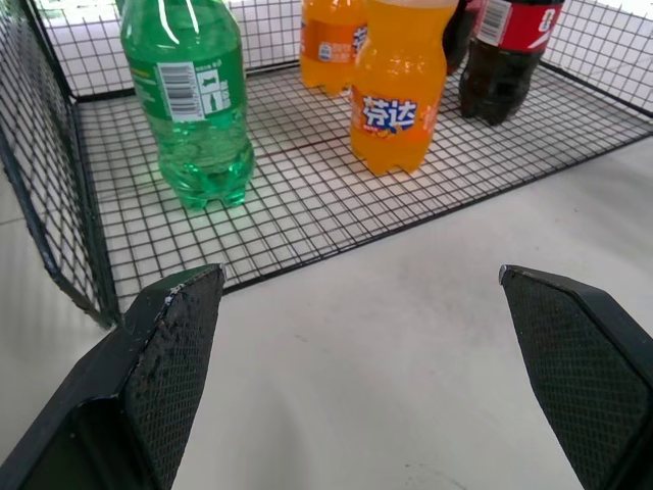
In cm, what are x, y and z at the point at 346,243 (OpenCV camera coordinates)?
(1.3, -0.2, 25.1)

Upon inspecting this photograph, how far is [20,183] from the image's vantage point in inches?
5.89

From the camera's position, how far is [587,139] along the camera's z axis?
350mm

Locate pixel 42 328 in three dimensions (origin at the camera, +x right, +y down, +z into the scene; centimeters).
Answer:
(-14.3, 4.1, 20.1)

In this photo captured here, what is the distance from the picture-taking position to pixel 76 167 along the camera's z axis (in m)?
0.289

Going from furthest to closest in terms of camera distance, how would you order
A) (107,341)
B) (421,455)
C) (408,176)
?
(408,176)
(421,455)
(107,341)

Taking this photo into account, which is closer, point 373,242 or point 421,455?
point 421,455

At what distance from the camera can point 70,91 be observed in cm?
35.7

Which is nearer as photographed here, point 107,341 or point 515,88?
point 107,341

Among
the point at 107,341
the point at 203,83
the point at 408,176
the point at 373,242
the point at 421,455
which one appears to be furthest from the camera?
the point at 408,176

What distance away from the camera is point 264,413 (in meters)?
0.176

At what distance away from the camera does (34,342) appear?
0.641ft

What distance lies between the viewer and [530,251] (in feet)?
0.828

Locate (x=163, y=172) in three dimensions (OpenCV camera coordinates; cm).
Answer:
(-10.0, -4.6, 24.8)

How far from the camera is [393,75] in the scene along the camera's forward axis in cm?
24.5

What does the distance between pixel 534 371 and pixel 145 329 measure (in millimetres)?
80

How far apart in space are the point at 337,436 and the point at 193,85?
0.588 ft

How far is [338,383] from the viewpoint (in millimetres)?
187

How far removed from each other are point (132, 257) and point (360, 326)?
0.139 meters

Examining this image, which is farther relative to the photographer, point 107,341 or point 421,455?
point 421,455

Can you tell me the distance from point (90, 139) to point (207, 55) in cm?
18.0

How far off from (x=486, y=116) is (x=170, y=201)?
27.2cm

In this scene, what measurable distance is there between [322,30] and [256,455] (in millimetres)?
316
